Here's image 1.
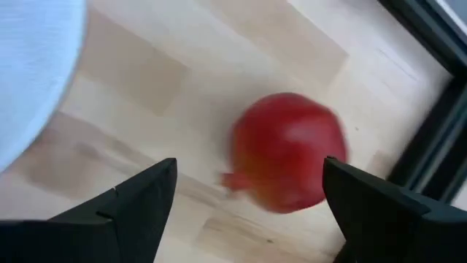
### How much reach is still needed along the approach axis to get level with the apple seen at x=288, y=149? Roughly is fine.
It's 49 mm.

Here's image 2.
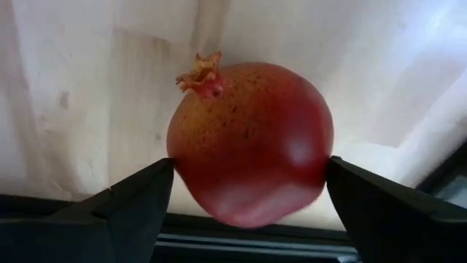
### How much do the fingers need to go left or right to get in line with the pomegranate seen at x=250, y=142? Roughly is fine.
About 3 mm to the left, I think.

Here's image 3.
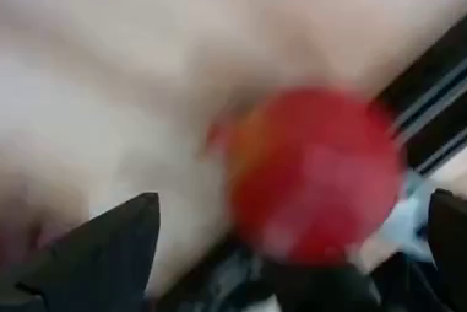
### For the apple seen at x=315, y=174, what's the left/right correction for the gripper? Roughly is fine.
I'd say 9 mm to the right.

